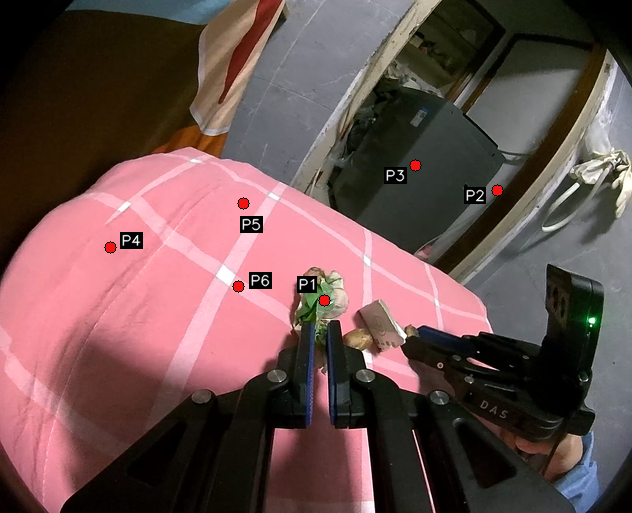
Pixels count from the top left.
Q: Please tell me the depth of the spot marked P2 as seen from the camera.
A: about 0.902 m
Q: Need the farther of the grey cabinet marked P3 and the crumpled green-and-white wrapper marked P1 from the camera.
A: the grey cabinet
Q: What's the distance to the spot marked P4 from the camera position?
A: about 0.080 m
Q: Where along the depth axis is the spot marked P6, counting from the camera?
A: about 0.126 m
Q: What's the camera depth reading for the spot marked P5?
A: about 0.169 m
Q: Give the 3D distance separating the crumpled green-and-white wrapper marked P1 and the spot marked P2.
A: about 1.232 m
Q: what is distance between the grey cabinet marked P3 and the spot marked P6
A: about 0.989 m
